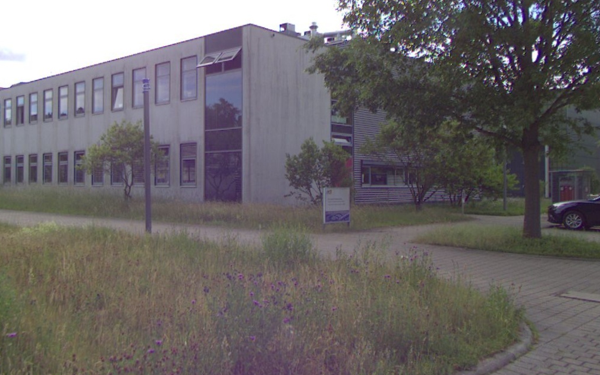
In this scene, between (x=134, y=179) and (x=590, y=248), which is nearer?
(x=590, y=248)

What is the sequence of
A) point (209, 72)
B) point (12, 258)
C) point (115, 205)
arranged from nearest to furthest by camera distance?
point (12, 258) < point (115, 205) < point (209, 72)

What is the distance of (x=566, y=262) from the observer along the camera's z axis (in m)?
12.6

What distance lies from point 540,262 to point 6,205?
82.1 feet

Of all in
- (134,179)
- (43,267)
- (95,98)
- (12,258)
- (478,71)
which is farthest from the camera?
(95,98)

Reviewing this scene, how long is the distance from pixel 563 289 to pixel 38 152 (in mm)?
33847

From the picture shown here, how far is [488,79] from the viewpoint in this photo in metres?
14.5

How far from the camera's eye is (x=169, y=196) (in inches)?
991

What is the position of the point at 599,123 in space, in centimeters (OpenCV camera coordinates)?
(652, -138, 1466)

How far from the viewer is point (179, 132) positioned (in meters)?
27.8

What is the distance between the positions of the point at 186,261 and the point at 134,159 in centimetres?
1633

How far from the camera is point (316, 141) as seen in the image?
94.8ft

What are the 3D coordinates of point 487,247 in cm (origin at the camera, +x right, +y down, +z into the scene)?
(399, 125, 1398)

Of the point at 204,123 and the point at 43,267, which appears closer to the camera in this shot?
the point at 43,267

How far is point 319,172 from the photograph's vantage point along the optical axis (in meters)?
24.3

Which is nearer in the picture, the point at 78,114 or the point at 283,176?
the point at 283,176

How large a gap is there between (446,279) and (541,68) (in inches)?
232

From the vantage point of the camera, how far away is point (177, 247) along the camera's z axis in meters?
9.92

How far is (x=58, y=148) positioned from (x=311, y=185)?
18854 mm

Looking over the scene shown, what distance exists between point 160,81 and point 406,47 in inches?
671

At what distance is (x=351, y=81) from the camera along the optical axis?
51.9 ft

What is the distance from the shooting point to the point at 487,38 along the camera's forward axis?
1529 centimetres

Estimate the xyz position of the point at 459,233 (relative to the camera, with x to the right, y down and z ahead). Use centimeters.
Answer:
(372, 104, 1524)
